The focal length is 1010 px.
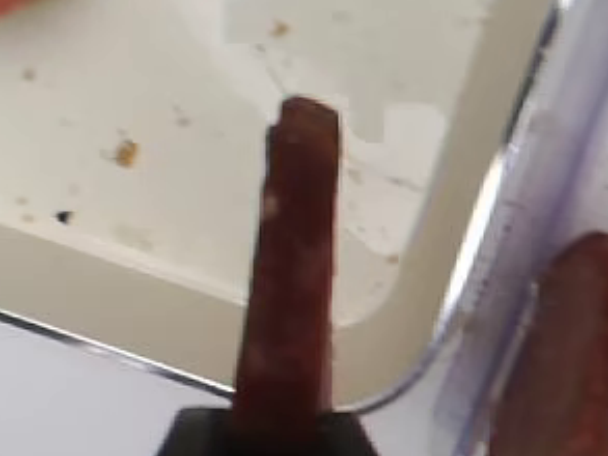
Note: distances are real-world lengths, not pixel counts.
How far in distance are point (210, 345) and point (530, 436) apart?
7.7 cm

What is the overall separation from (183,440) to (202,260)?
135mm

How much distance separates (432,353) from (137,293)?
0.235 feet

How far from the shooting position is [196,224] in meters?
0.24

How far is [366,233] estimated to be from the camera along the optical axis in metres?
0.23

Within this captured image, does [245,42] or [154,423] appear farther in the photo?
[154,423]

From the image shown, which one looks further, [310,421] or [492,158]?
[492,158]

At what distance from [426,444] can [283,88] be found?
97 millimetres

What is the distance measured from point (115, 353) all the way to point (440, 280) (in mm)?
75

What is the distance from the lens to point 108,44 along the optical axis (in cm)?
22.4

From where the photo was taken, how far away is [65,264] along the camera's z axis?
0.789ft

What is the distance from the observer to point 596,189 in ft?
0.73

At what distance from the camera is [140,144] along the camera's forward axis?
232 mm

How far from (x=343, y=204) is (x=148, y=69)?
0.175 ft

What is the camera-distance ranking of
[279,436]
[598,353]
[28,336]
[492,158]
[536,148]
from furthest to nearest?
[28,336] → [536,148] → [492,158] → [598,353] → [279,436]

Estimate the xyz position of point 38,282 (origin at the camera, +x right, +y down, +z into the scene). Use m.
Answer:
(-0.062, 0.013, 0.234)

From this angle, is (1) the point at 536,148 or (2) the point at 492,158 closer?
(2) the point at 492,158

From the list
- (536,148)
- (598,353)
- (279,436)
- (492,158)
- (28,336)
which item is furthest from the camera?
(28,336)

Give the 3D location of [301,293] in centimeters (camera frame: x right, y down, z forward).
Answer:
(0.0, 0.7, 11.3)

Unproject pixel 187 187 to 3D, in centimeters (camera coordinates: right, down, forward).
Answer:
(-2.7, -0.9, 23.4)

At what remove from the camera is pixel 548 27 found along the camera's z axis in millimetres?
188

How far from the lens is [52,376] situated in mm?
262

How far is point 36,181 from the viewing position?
0.784 feet
